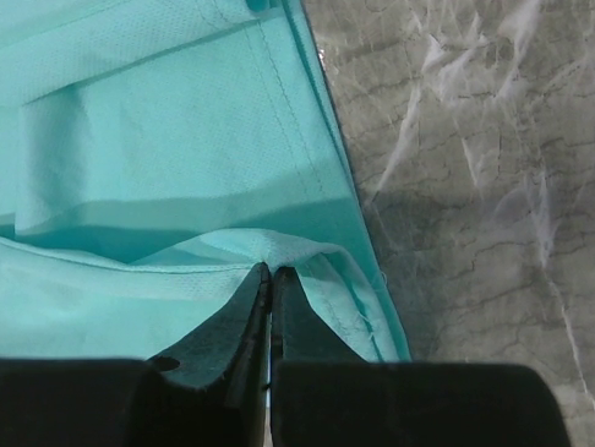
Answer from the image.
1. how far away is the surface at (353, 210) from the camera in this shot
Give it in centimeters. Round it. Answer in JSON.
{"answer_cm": 18}
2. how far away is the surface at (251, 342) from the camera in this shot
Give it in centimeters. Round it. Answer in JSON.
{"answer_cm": 9}
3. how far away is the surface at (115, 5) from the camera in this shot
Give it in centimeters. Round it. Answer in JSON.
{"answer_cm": 16}
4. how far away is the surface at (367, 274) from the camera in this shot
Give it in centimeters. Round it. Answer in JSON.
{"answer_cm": 18}
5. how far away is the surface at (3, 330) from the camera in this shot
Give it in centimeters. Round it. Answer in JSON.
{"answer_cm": 27}
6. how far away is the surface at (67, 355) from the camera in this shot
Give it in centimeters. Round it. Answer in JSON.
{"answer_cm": 26}
